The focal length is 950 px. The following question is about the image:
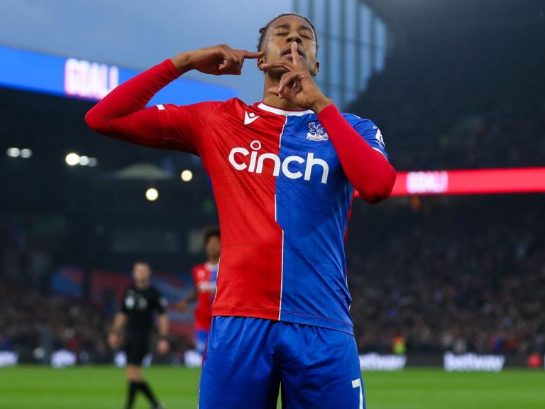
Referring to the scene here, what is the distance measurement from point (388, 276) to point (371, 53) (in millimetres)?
18177

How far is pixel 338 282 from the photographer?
10.7 ft

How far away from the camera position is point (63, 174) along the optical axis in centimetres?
3602

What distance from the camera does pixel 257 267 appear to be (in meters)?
3.16

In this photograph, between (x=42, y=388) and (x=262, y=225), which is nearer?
(x=262, y=225)

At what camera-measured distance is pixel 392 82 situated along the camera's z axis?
151 ft

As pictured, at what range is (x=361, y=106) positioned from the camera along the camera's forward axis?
47958 millimetres

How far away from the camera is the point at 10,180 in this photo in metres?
34.6

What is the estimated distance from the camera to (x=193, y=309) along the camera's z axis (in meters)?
37.4

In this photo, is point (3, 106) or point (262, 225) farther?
point (3, 106)

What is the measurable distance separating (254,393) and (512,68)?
39488 mm

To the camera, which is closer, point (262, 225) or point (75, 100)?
point (262, 225)

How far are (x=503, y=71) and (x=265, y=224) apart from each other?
3946 centimetres

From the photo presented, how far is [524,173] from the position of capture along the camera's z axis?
3052 centimetres

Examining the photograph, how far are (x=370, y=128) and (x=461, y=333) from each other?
94.7 ft

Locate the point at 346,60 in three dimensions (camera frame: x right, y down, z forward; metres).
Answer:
(4.04, -7.83, 51.62)

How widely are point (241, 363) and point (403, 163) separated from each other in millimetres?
32421

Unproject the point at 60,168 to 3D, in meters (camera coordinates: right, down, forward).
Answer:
(-7.99, -1.35, 35.83)

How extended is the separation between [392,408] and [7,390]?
23.9 ft

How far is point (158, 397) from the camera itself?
15026 millimetres

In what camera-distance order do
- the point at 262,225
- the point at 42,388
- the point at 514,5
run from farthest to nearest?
the point at 514,5, the point at 42,388, the point at 262,225

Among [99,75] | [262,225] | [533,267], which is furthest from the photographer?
[533,267]

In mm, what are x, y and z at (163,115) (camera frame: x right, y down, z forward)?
(-403, -330, 3510)
